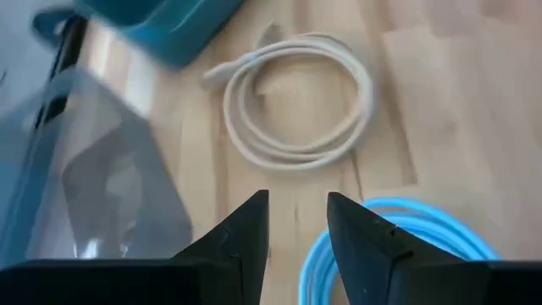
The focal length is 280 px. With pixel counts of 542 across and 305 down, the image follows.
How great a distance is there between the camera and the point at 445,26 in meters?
0.265

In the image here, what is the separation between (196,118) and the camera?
0.306 meters

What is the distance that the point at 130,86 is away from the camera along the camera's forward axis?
1.150 feet

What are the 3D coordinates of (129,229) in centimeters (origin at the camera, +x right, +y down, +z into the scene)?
(-14.8, 7.6, 27.9)

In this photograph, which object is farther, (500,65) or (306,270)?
(500,65)

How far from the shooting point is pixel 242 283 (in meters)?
0.061

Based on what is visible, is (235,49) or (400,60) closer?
(400,60)

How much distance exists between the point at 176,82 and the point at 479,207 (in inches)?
12.89

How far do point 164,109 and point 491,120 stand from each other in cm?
32.4

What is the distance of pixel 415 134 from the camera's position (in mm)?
236

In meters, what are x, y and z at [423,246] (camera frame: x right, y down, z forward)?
(0.035, 0.021, 0.063)

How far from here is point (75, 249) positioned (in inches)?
11.12

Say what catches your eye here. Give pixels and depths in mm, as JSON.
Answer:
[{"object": "light blue coil", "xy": [433, 231], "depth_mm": 191}, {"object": "beige coil", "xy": [295, 101], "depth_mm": 280}]

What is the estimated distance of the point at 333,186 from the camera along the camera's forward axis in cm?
23.9

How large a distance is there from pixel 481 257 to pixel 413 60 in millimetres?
179

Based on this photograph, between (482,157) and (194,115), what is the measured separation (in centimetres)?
27.5

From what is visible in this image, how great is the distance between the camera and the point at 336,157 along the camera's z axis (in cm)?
24.6

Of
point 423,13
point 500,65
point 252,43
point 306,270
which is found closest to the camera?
point 306,270
